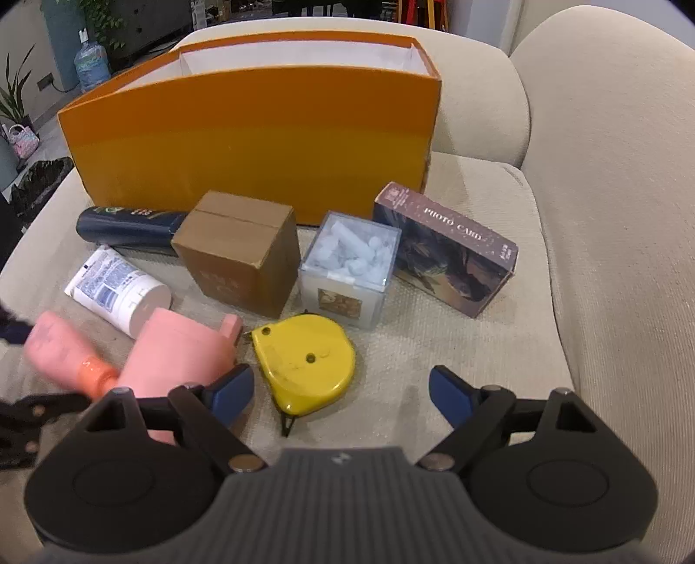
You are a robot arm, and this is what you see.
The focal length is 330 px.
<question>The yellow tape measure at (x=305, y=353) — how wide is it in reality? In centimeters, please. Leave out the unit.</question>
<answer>4.5</answer>
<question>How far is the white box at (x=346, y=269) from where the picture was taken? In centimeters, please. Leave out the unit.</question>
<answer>15.9</answer>
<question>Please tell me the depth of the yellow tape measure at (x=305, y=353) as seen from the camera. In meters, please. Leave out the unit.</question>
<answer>0.159</answer>
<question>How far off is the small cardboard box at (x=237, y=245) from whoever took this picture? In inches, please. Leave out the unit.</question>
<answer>5.8</answer>
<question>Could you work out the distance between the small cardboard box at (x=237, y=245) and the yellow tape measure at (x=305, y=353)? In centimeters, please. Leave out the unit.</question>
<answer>6.2</answer>
